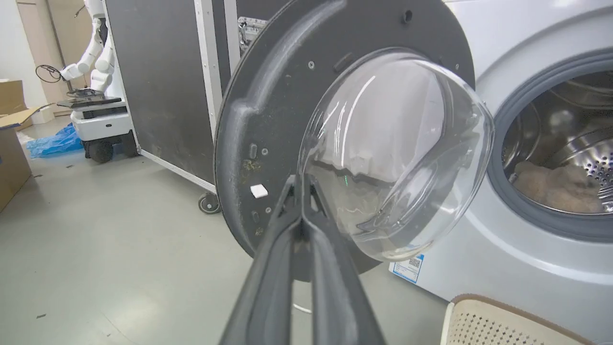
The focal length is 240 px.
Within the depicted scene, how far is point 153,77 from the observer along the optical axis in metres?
0.982

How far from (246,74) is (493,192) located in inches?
21.93

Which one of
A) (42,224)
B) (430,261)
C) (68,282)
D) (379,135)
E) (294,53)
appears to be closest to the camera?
(294,53)

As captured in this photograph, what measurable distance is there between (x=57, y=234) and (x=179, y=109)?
2.554ft

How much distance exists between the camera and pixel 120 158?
1.809 meters

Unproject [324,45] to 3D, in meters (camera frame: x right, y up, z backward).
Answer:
(0.021, 0.131, -0.250)

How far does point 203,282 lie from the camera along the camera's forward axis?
0.740 metres

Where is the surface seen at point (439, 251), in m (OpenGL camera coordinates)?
(0.347, -0.218, -0.598)

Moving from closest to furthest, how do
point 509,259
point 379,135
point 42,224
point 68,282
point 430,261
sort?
point 379,135, point 509,259, point 430,261, point 68,282, point 42,224

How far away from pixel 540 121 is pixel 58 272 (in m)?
1.650

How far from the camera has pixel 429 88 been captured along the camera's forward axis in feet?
0.995

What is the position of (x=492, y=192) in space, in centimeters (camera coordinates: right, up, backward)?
(40.9, -5.6, -50.0)

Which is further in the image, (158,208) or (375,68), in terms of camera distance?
(158,208)

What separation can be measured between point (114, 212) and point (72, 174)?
81.9 cm

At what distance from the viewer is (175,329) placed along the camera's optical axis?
1.982 ft

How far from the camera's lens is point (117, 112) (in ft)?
5.231

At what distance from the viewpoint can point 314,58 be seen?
25.0 cm

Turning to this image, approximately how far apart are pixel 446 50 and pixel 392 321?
25.50 inches

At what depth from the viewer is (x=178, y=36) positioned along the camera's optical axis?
785 mm

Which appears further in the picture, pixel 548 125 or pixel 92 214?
pixel 92 214

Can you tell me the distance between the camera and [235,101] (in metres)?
0.243

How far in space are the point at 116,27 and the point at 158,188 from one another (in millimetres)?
847
